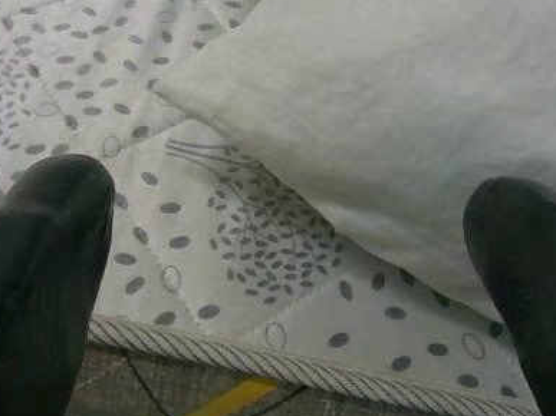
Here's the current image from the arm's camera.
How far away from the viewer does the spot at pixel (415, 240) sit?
Approximately 22.9cm.
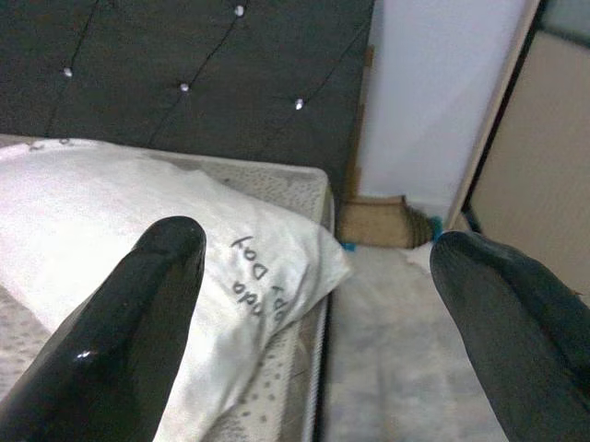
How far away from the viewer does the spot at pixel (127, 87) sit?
Approximately 91.6cm.
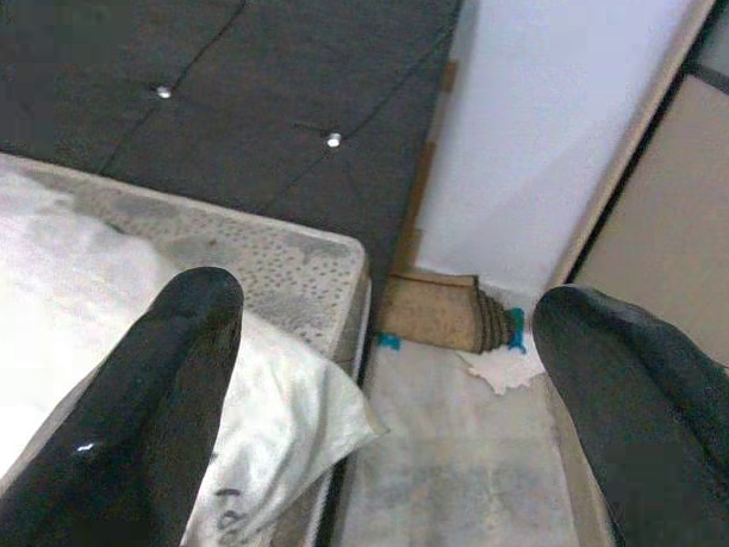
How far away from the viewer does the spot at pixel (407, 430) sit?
Approximately 102.6cm.
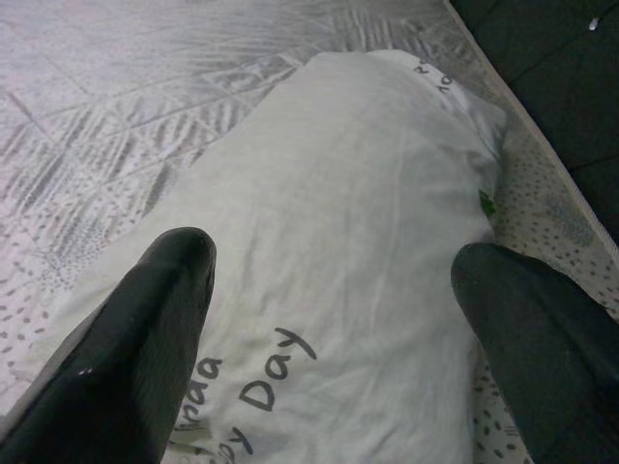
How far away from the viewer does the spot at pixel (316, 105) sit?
Approximately 45.4cm.
